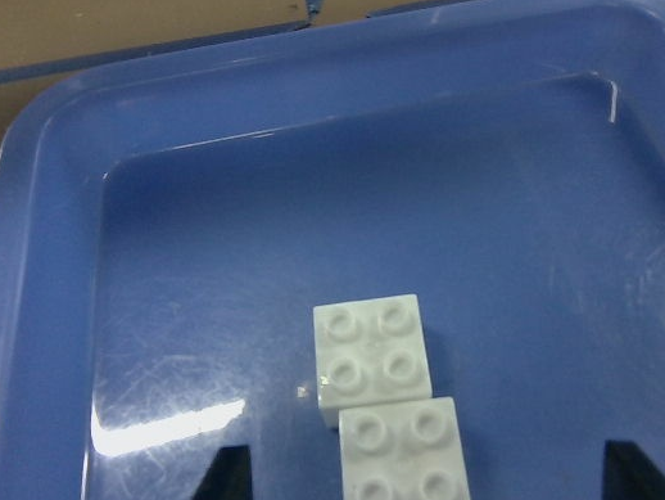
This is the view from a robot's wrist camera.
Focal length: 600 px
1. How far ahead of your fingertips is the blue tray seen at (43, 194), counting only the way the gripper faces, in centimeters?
Roughly 5.9 centimeters
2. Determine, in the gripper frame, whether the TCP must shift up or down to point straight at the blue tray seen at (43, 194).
Up
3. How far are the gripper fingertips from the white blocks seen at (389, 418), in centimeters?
Roughly 1.4 centimeters
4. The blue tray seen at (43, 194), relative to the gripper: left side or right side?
Left
